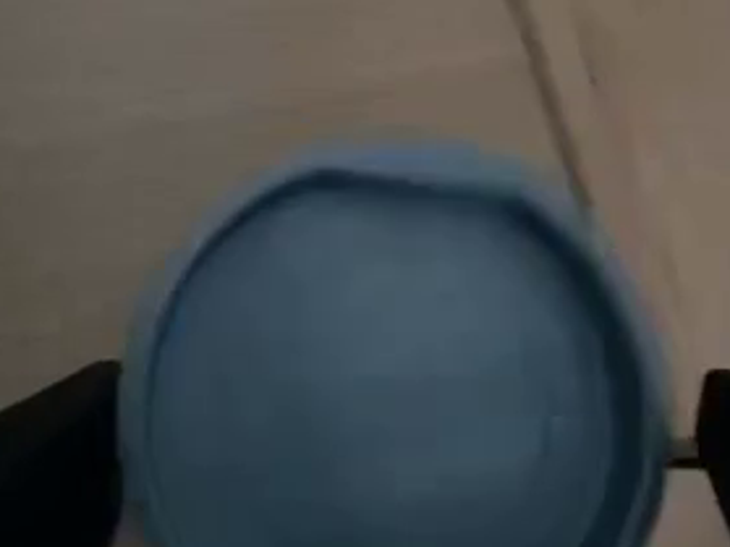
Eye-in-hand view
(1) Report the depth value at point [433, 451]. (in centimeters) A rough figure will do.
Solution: 11 cm
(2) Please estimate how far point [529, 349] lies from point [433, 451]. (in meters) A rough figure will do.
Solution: 0.02 m
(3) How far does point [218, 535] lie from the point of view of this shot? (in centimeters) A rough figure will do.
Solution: 10 cm
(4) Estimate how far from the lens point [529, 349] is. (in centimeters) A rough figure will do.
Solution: 11 cm
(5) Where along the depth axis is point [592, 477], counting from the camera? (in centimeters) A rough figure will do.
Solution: 11 cm
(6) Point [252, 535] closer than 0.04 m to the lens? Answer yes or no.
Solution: no
